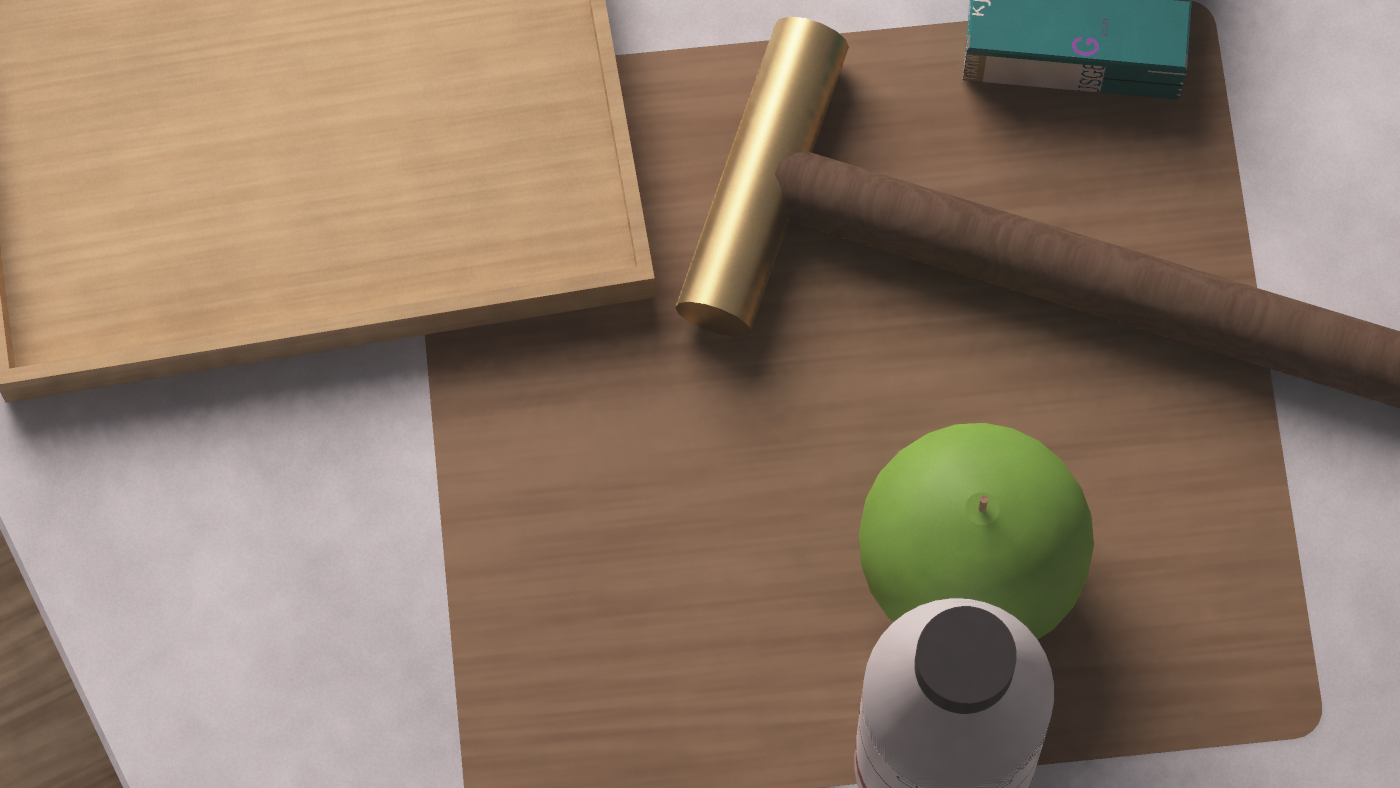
- How far does the hammer at pixel 981,243 lie from the point of view of this shot? I need it in centimetres. Leave out the unit.
= 139
- What's the distance to the bottle at pixel 953,700 from the camera position? I need it in centimetres. Leave out the unit.
= 122
- Estimate depth: the point at 161,249. I need it in centimetres. Leave out the unit.
= 141
